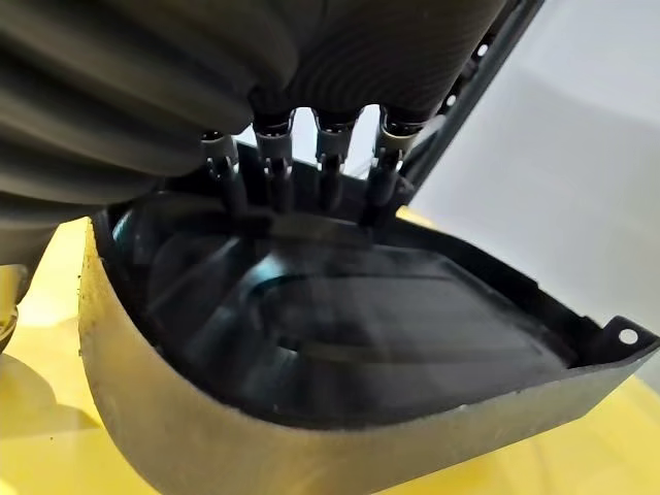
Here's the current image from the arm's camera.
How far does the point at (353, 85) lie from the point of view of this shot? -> About 8.1 cm
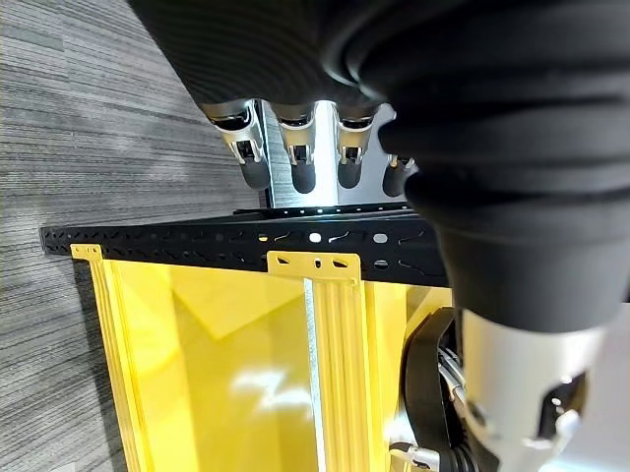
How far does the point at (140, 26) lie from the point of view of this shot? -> About 57.3 cm
